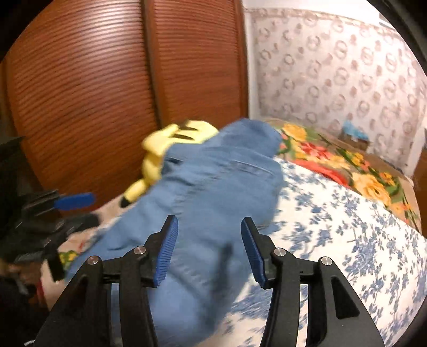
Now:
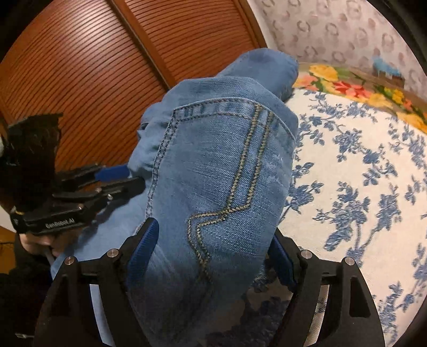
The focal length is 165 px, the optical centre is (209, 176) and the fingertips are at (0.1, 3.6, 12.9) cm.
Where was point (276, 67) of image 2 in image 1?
[269, 142]
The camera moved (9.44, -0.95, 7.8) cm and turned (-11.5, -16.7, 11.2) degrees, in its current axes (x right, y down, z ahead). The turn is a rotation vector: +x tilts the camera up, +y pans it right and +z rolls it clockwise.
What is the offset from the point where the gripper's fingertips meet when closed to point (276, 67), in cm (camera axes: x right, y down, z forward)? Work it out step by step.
In image 1: (269, 142)
Lens distortion: too large to triangulate
Depth ≈ 18.1 cm
Right of the camera ≈ 9.6 cm
Down from the camera ≈ -15.5 cm
From the fingertips = (right, down, depth) − fingertips = (9.6, -15.5, 18.1) − (0.1, 3.6, 12.9) = (9.5, -19.1, 5.2) cm
Between the fingers? no
